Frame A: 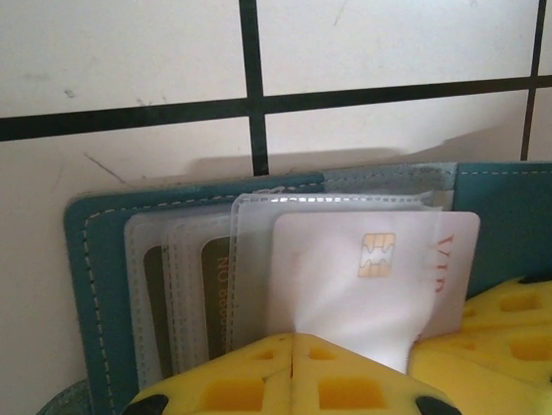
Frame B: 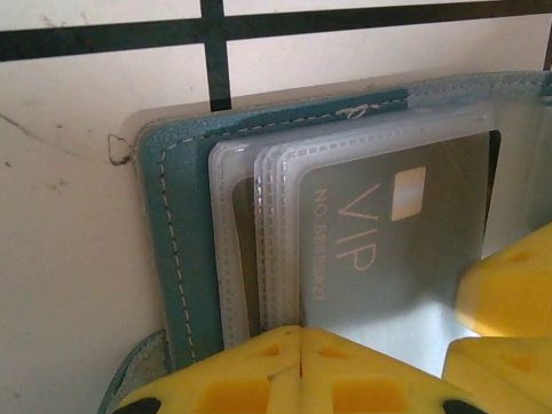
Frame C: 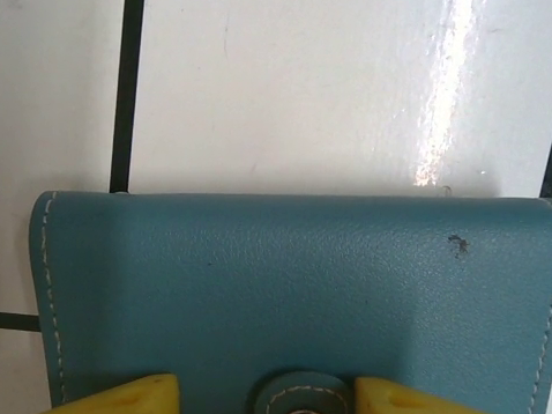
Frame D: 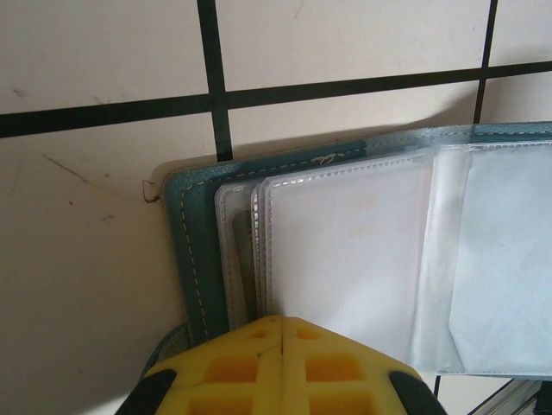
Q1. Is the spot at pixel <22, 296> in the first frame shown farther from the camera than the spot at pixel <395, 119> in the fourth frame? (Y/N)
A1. N.

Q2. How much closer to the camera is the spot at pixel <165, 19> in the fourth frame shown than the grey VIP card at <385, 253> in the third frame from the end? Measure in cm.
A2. 2.7

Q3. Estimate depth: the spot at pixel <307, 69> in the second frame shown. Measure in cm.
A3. 8.5

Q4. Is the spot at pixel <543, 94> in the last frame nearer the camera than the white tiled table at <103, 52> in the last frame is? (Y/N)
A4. N.

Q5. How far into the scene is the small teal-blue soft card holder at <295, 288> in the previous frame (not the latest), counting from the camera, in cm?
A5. 8.7

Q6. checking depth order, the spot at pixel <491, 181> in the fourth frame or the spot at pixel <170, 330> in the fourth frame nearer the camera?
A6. spot at pixel <170, 330> in the fourth frame

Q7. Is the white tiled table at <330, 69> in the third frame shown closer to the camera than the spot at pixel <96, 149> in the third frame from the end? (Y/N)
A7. N.

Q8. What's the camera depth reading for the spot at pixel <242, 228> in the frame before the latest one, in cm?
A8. 8.6

